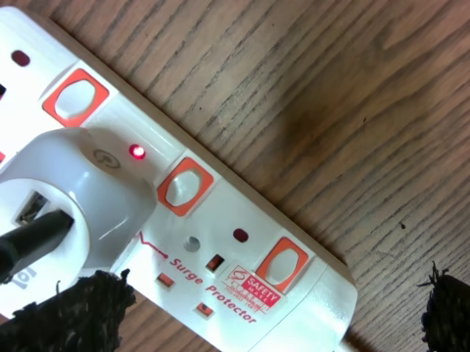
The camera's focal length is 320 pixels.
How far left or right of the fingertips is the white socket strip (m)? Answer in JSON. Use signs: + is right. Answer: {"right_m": -0.023}
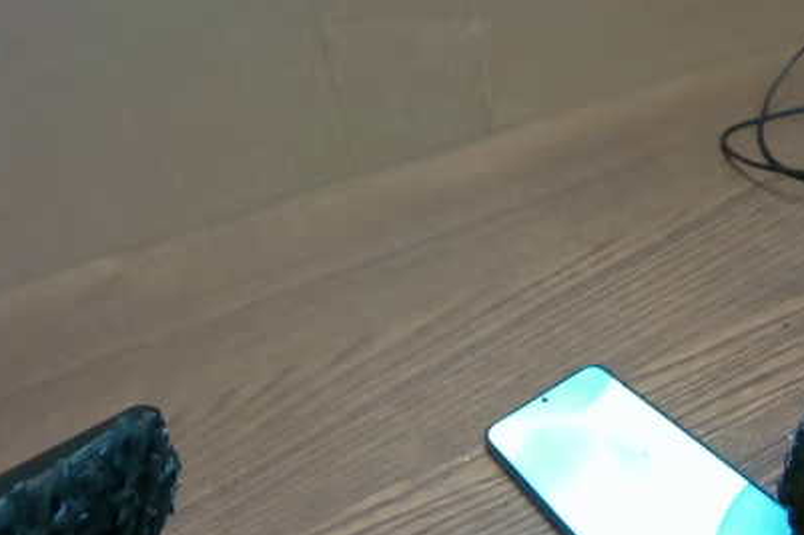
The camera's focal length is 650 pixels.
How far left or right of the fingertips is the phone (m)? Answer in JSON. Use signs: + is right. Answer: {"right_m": 0.068}
